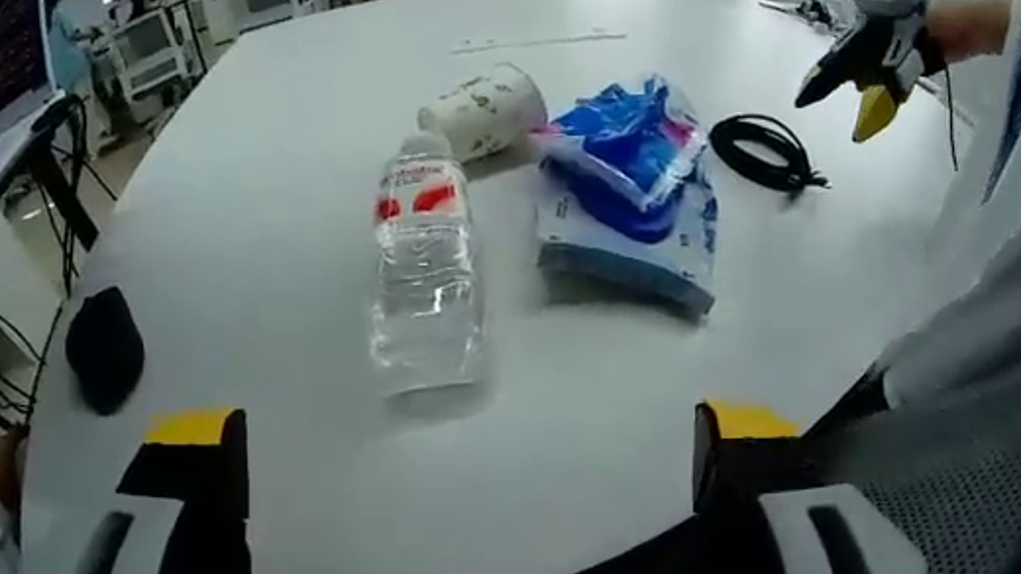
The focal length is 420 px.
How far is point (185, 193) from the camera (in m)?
0.339
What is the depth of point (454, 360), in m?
0.188
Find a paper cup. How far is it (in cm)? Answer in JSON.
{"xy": [493, 107], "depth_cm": 29.7}
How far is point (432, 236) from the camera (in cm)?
19.7
